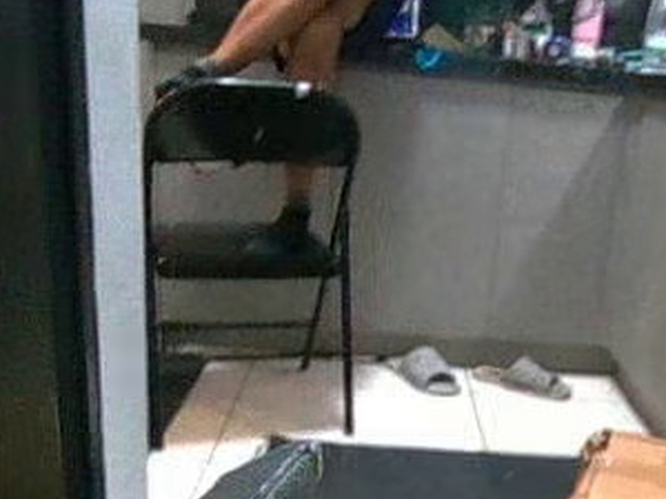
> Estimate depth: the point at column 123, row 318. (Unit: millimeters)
It's roughly 1107 millimeters from the lens.
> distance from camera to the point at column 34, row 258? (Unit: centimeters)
I'd say 95.4 centimeters.
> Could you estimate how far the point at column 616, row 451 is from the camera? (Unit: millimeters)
The depth is 1309 millimeters.
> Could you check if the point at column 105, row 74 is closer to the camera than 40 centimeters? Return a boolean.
false
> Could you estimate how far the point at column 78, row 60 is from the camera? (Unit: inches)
Estimated at 38.5 inches.
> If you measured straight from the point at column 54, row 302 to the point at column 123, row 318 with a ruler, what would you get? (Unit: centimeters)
About 13.2 centimeters apart.
